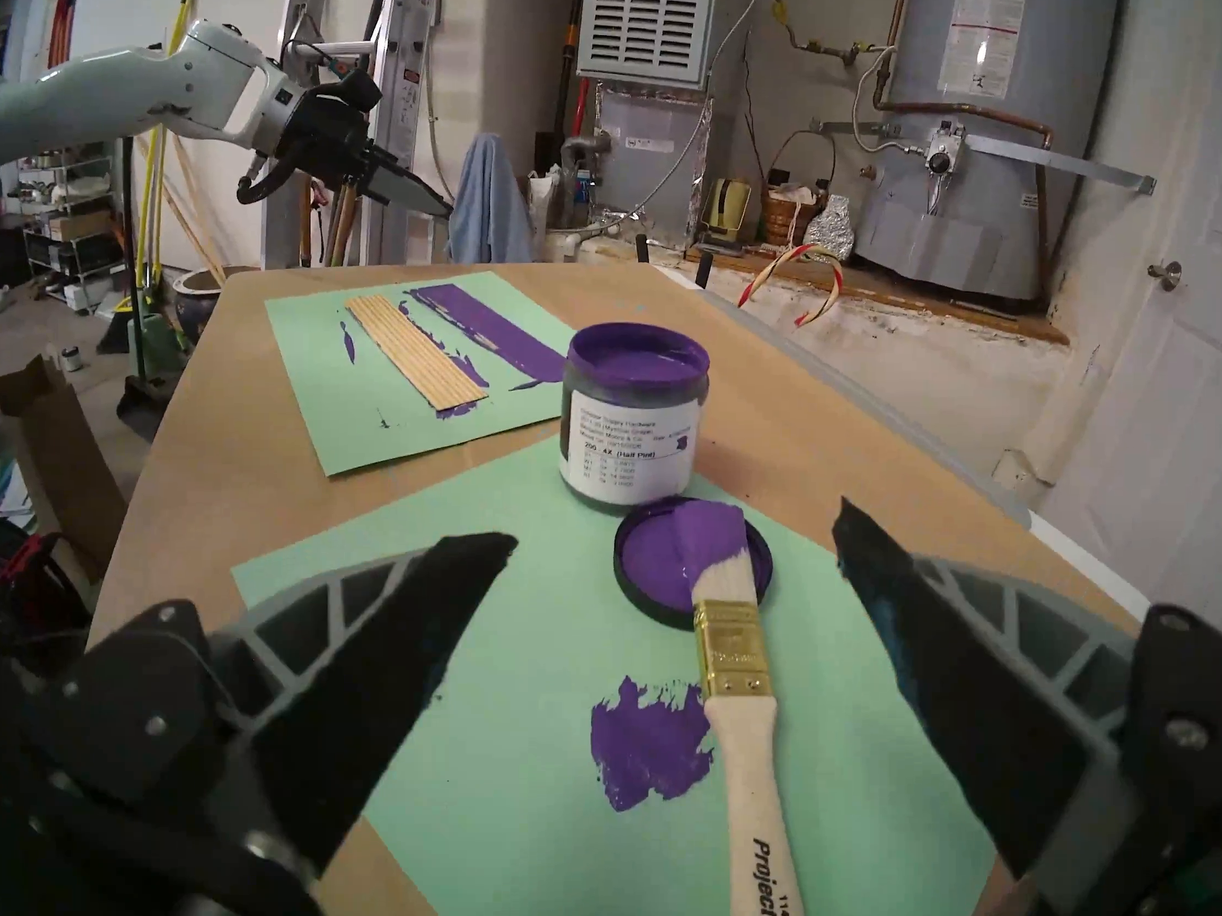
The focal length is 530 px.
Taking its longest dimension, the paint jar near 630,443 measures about 9.9 cm.
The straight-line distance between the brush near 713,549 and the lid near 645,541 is 3.7 cm.
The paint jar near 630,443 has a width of 6.6 cm.
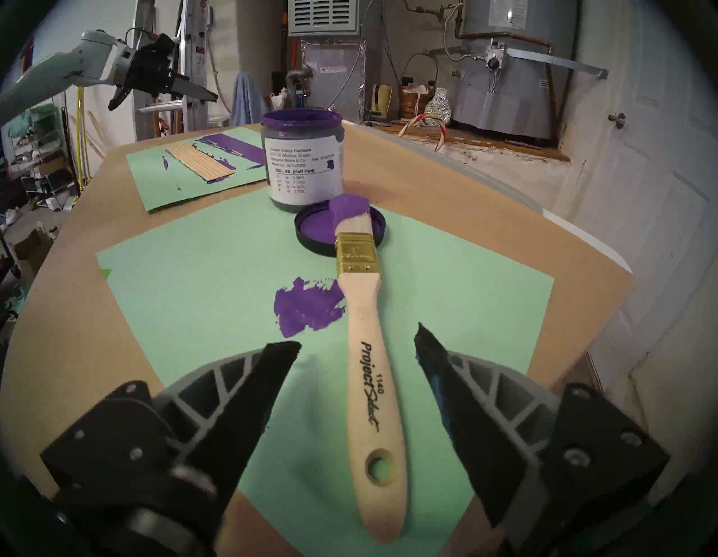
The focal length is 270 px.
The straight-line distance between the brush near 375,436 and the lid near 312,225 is 16.4 cm.
